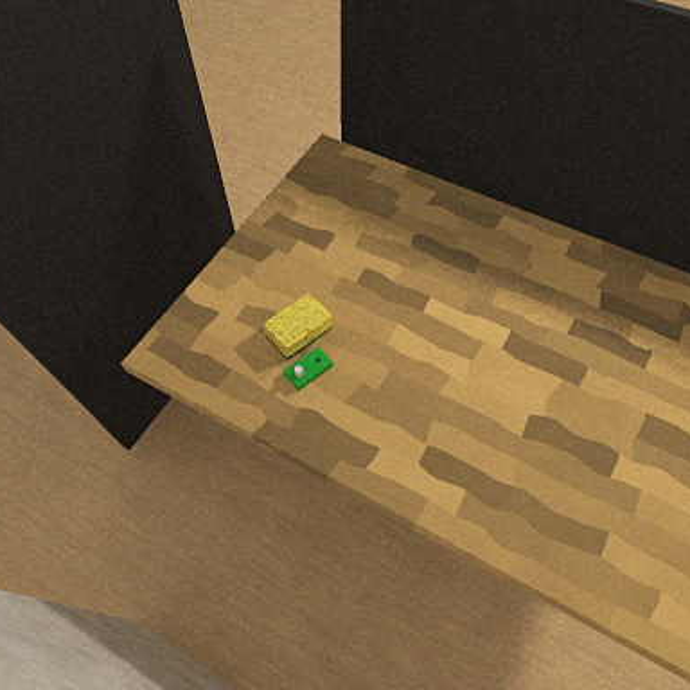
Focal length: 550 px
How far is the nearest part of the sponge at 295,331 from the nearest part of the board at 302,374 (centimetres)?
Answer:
1.6 cm
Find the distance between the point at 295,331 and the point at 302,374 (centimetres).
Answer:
6.5 cm
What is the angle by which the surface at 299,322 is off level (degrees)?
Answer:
1°
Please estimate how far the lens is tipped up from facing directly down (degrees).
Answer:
31°
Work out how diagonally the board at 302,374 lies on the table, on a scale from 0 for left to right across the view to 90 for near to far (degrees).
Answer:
40°
